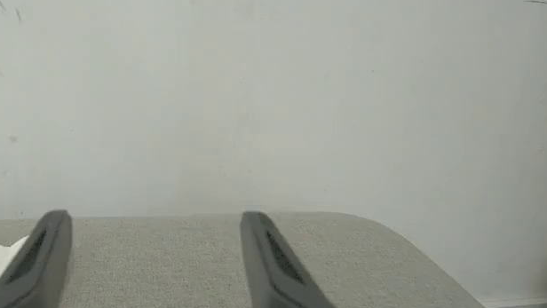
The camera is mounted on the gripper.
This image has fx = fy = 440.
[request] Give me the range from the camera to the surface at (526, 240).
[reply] Somewhere near 80.1 cm.
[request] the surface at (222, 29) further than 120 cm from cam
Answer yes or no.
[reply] No.
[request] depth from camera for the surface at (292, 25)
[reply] Depth: 55.1 cm.
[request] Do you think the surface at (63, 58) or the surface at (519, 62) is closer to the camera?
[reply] The surface at (63, 58), it seems.
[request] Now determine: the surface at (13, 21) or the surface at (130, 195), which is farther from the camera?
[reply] The surface at (130, 195) lies farther out.
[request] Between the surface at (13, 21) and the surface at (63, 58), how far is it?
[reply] 6.8 cm
